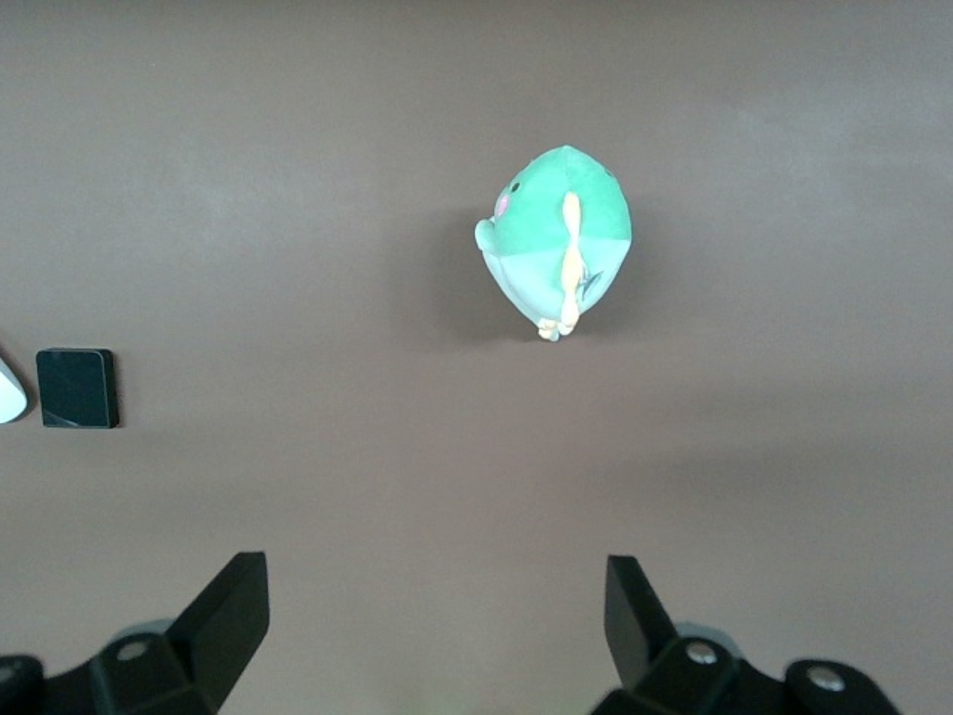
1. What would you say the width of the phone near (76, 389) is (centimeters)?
It measures about 7.8 cm.
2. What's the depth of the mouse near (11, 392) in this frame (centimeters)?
60.0 cm.
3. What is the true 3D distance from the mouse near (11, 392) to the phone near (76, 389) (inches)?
Approximately 2.8 in.
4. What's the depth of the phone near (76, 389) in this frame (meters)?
Estimated at 0.598 m.
